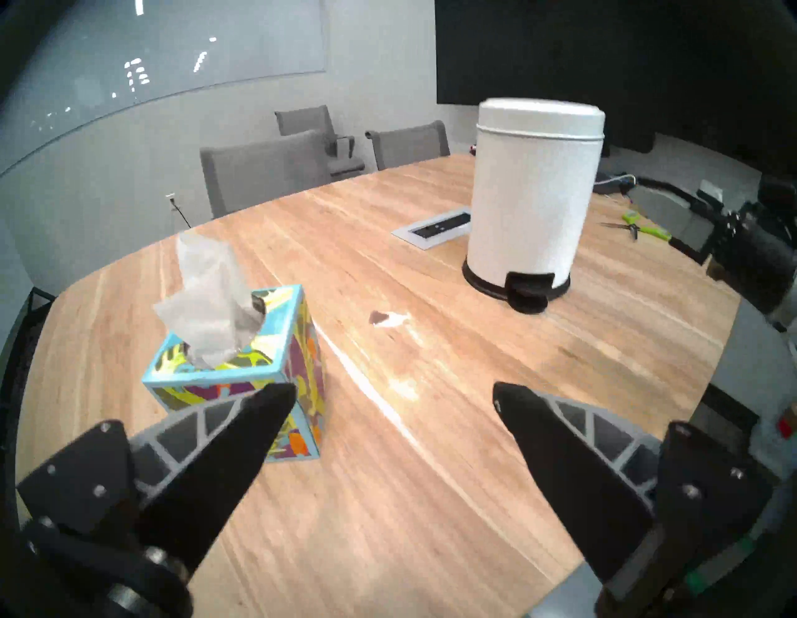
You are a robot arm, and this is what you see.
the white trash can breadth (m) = 0.15
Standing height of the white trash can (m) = 0.26
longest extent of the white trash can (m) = 0.27
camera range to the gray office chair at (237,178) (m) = 1.04
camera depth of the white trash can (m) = 0.34
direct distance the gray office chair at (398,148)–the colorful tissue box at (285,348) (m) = 1.24
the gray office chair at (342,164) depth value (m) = 2.41
